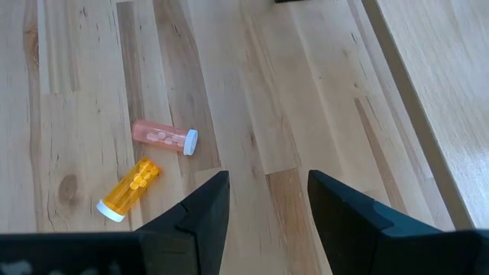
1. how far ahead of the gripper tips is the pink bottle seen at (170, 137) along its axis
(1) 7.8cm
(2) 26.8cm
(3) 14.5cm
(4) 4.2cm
3
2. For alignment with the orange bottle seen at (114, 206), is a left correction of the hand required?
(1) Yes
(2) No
1
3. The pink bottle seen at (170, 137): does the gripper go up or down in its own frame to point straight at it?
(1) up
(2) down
2
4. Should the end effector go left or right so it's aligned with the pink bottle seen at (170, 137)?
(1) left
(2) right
1
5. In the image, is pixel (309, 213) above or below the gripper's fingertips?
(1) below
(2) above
1
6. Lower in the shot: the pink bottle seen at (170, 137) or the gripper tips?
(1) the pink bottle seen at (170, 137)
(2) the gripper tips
2
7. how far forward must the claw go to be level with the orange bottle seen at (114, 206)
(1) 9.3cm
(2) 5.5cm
1
